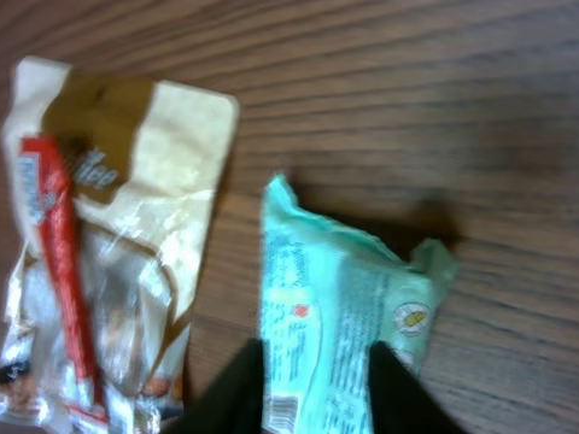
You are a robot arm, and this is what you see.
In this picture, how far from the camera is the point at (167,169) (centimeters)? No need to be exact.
about 18 cm
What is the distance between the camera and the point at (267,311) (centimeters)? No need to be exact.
about 16 cm
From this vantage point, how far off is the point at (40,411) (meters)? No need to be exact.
about 0.25 m
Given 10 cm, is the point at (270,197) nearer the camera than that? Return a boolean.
false
